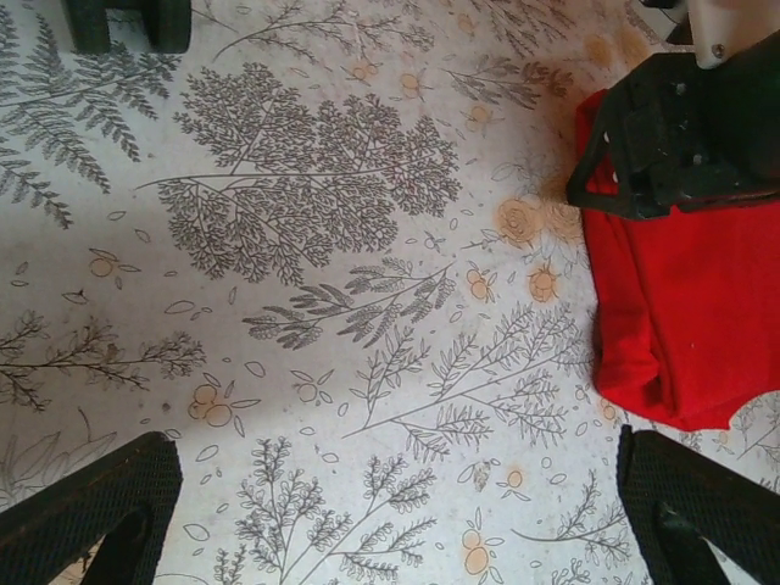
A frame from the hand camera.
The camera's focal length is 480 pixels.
Which way should I jog the tool to line it up with the black wheel at (88, 21), left or right?
I'd say left.

Which way should I jog the tool to line it up with the red cloth at (686, 280), left or right?
I'd say right.

What advance is still needed to bring the fingertips level with the red cloth at (686, 280)?
Around 20.6 cm to go.

I'd like the distance from the camera to the black wheel at (88, 21).
16.4 cm.

